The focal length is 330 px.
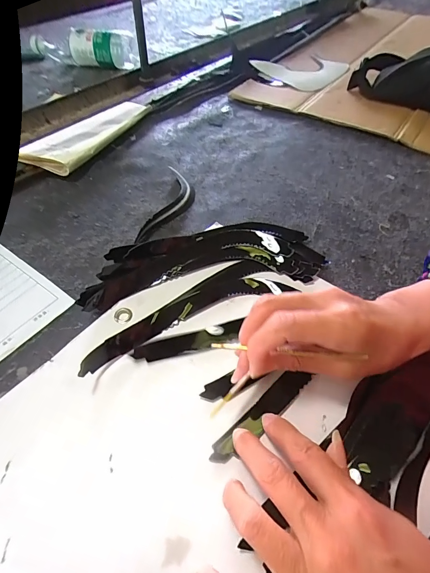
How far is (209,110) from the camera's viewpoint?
58.3 centimetres

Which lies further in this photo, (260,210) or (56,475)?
(260,210)

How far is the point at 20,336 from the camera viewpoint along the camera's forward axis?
0.948 feet

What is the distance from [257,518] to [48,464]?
148mm

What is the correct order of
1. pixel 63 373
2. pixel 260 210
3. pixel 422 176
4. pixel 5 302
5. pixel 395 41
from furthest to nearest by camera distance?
1. pixel 395 41
2. pixel 422 176
3. pixel 260 210
4. pixel 5 302
5. pixel 63 373

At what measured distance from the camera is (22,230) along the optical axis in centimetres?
38.0

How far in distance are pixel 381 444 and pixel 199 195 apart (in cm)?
32.1

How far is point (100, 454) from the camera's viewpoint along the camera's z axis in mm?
228

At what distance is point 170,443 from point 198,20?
128.6 cm

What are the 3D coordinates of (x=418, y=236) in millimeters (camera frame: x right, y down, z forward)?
(227, -56, 367)

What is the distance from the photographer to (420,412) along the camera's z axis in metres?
0.24

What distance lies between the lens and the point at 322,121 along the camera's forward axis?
527 millimetres

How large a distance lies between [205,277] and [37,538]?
0.23 meters

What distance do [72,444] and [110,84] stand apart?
50.4cm

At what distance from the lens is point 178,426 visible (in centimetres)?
23.9

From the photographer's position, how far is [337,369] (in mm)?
223

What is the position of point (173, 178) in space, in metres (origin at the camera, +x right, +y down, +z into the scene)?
(-0.055, -0.142, 0.431)

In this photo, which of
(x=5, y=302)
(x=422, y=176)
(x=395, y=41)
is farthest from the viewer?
(x=395, y=41)

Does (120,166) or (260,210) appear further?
(120,166)

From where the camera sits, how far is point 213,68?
70.5 centimetres

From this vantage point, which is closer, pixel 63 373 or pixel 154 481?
pixel 154 481

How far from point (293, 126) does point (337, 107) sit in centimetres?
10.5

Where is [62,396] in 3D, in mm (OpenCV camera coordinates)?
(-118, 85, 254)
